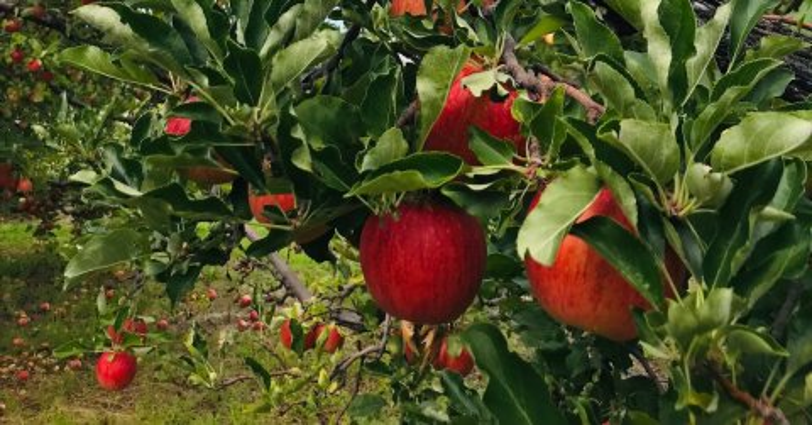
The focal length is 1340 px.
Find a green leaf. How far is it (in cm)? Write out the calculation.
Location: (411, 175)
Endpoints: (347, 193), (464, 163)
Apparent span = √((464 − 347)² + (193 − 163)²) = 121 px
True span ≈ 6.1 cm
Distance from the camera = focal length × true span / apparent span = 1340 × 6.1 / 121 = 67.6 cm
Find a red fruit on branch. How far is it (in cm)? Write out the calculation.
Location: (591, 281)
Endpoints: (540, 193), (616, 339)
Apparent span = √((616 − 540)² + (339 − 193)²) = 165 px
True span ≈ 8.5 cm
Distance from the camera = focal length × true span / apparent span = 1340 × 8.5 / 165 = 69.0 cm
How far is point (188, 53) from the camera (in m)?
0.767
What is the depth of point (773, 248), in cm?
61.7
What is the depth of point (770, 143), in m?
0.596
